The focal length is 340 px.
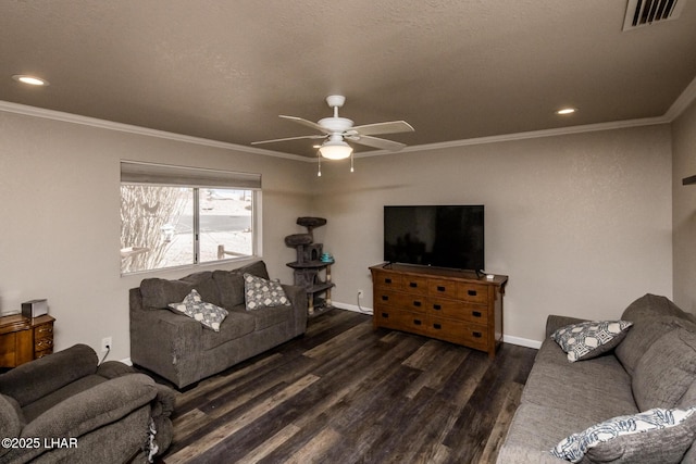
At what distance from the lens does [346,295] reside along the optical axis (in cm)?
552

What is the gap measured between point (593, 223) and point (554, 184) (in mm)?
564

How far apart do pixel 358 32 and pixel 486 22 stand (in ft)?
2.00

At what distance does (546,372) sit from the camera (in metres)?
2.33

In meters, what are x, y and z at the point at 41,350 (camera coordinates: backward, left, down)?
(-2.75, 2.47, 0.96)

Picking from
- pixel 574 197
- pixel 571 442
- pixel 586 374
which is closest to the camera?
pixel 571 442

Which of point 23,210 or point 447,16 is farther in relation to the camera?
point 23,210

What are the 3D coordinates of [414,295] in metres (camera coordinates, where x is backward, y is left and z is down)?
(-4.27, -0.84, 0.79)

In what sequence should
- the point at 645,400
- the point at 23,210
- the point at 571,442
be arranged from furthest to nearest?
the point at 23,210 → the point at 645,400 → the point at 571,442

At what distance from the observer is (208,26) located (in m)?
1.64

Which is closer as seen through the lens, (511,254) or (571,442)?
(571,442)

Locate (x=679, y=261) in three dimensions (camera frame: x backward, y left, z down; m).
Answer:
(-3.04, -2.95, 0.26)

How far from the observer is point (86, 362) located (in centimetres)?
238

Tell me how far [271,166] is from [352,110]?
2439 mm

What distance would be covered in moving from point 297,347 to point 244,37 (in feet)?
10.8

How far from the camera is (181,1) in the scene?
144cm

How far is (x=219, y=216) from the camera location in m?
4.57

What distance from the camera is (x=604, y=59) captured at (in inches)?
78.8

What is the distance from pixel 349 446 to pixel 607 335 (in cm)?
199

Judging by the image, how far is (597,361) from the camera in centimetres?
245

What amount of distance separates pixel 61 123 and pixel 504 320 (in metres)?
5.07

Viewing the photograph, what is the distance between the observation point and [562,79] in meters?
2.30

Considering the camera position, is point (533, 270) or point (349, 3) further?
point (533, 270)
